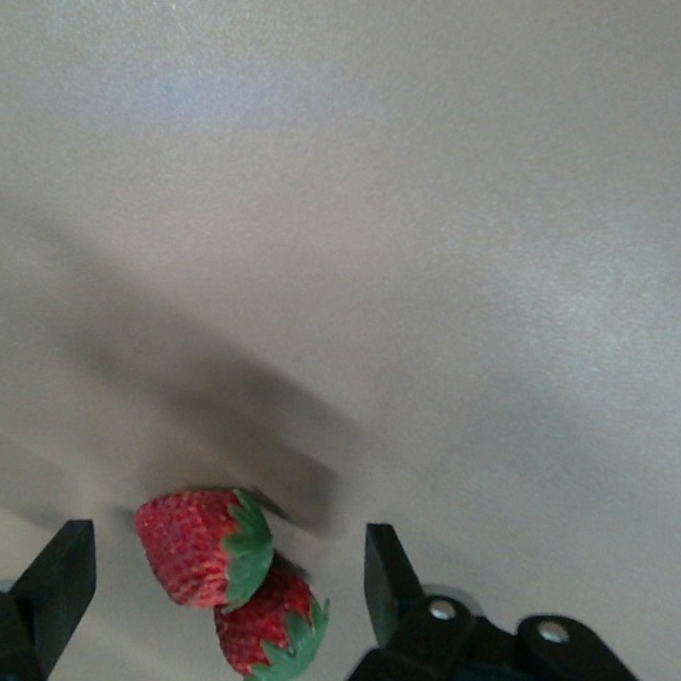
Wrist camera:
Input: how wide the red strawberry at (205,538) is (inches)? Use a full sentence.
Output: A grasp on the red strawberry at (205,538) requires a jaw opening of about 1.3 in.
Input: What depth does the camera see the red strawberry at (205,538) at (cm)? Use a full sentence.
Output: Seen from the camera, the red strawberry at (205,538) lies at a depth of 13.9 cm.
